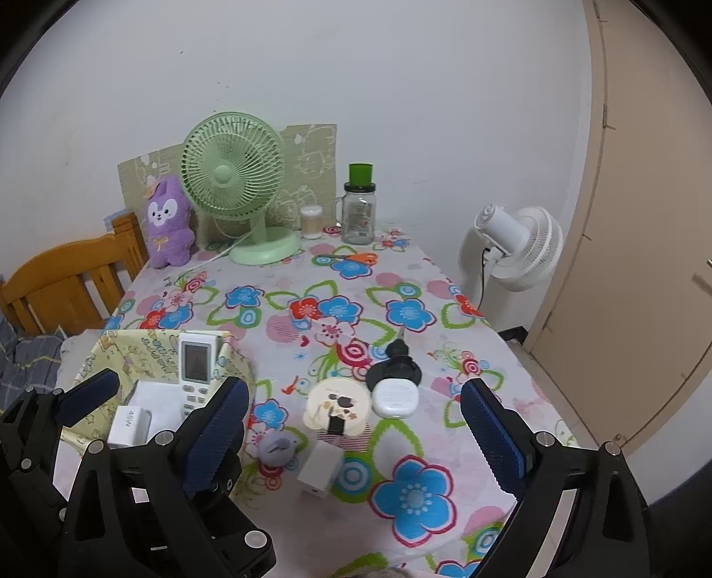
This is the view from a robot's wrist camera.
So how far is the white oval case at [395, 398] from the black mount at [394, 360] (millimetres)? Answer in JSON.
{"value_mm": 60}
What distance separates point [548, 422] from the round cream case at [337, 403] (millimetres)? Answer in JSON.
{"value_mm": 269}
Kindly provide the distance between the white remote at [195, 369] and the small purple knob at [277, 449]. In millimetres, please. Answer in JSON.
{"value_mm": 114}
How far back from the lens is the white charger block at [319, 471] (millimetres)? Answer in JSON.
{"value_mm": 202}
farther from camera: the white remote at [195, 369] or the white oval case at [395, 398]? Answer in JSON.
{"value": "white oval case"}
